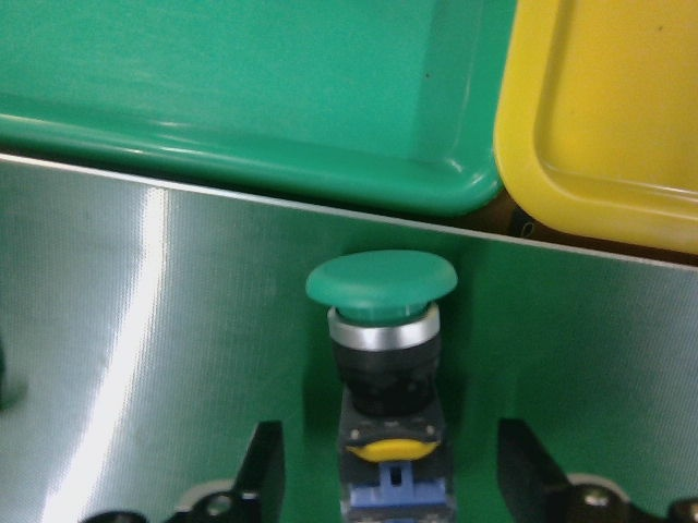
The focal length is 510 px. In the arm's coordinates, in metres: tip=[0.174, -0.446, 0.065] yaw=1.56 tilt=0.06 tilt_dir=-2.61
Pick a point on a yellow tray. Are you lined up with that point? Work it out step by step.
Yellow tray: at (597, 125)
Where the gripper would land: (388, 443)
Offset right in the image ~ 0.091 m
Offset up in the image ~ 0.108 m
Image right, in the arm's axes = (cos(yaw), sin(yaw)) = (cos(1.56), sin(1.56)) = (0.011, 1.000)
Image up, in the arm's axes = (-sin(yaw), cos(yaw)) = (-1.000, 0.011)
Move = offset right * image right + offset up * image up = 0.091 * (0.011, 1.000) + 0.108 * (-1.000, 0.011) = (-0.107, 0.092) m
New position = tip + move = (0.174, -0.446) + (-0.107, 0.092) = (0.067, -0.354) m
Length of the move = sqrt((-0.107)**2 + 0.092**2) = 0.141 m
Lined up (within 0.02 m)? 0.141 >= 0.02, so no
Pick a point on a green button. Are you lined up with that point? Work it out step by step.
Green button: at (376, 288)
Where the gripper would land: (388, 443)
Offset right in the image ~ -0.004 m
Offset up in the image ~ 0.052 m
Image right, in the arm's axes = (cos(yaw), sin(yaw)) = (cos(1.56), sin(1.56)) = (0.011, 1.000)
Image up, in the arm's axes = (-sin(yaw), cos(yaw)) = (-1.000, 0.011)
Move = offset right * image right + offset up * image up = -0.004 * (0.011, 1.000) + 0.052 * (-1.000, 0.011) = (-0.052, -0.003) m
New position = tip + move = (0.174, -0.446) + (-0.052, -0.003) = (0.122, -0.449) m
Length of the move = sqrt((-0.052)**2 + (-0.003)**2) = 0.052 m
Lined up (within 0.02 m)? 0.052 >= 0.02, so no
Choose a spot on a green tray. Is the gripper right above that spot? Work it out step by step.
Green tray: at (352, 102)
Where the gripper would land: (388, 443)
Offset right in the image ~ -0.010 m
Offset up in the image ~ 0.121 m
Image right, in the arm's axes = (cos(yaw), sin(yaw)) = (cos(1.56), sin(1.56)) = (0.011, 1.000)
Image up, in the arm's axes = (-sin(yaw), cos(yaw)) = (-1.000, 0.011)
Move = offset right * image right + offset up * image up = -0.010 * (0.011, 1.000) + 0.121 * (-1.000, 0.011) = (-0.121, -0.009) m
New position = tip + move = (0.174, -0.446) + (-0.121, -0.009) = (0.053, -0.455) m
Length of the move = sqrt((-0.121)**2 + (-0.009)**2) = 0.121 m
Lined up (within 0.02 m)? 0.121 >= 0.02, so no
